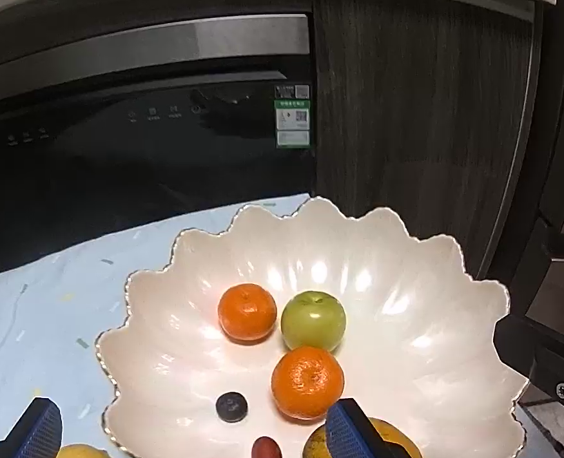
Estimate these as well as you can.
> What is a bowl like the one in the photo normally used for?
Holding or serving food
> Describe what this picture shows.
A large pale dish with a wavy rim holds several pieces of fruit, including two orange ones and a green one, on a light blue surface in front of a dark appliance and cabinet.
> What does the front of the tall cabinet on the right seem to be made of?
It seems to be made of dark wood or a wood-grain laminate.
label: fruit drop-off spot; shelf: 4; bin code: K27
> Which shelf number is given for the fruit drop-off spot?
Shelf 4
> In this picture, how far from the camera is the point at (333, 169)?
approx. 53.5 centimeters
